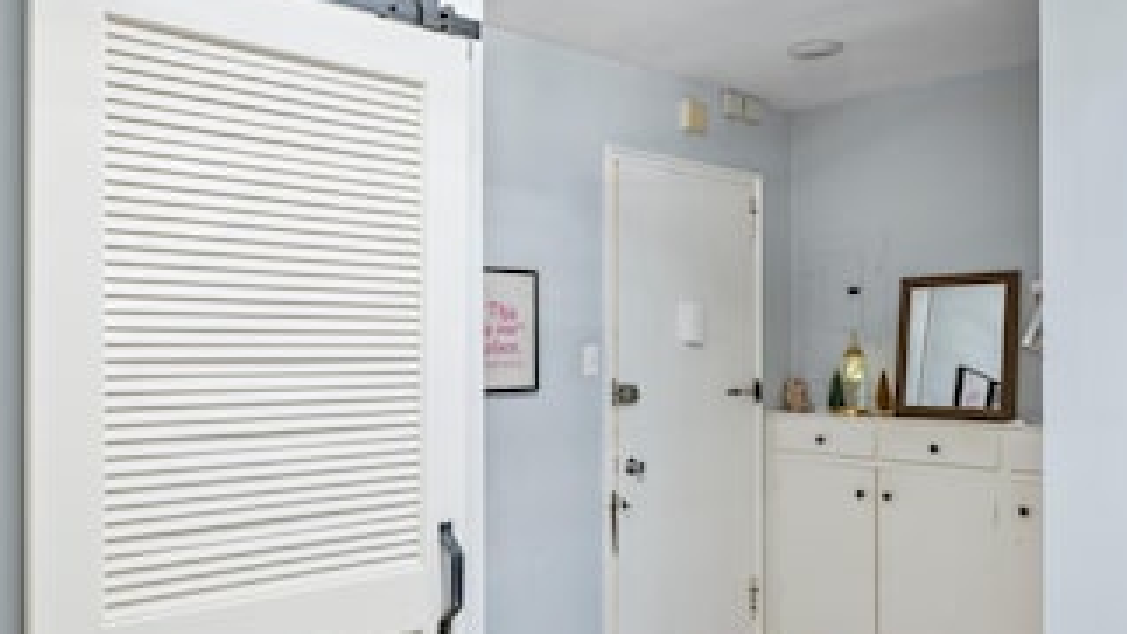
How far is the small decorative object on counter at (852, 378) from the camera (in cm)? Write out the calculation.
Edges: (851, 331), (856, 415)
Physical span ≈ 36.4 cm
Span in the image = sqrt((856 - 851)^2 + (415 - 331)^2) = 84 px
Focal length ≈ 960 px
Depth = focal length * physical span / span in the image = 960 * 36.4 / 84 = 416.0 cm
